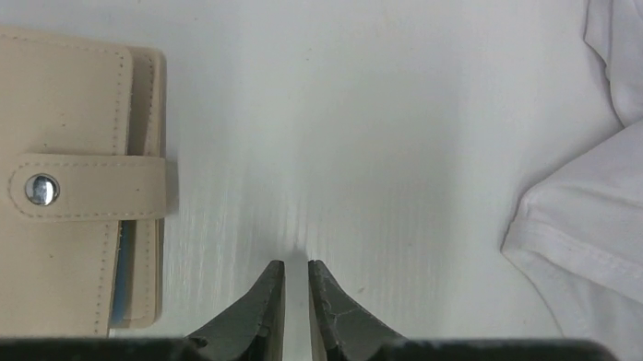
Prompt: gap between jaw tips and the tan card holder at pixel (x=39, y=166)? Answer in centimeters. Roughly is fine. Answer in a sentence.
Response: Distance from the claw tips to the tan card holder is estimated at 9 centimeters.

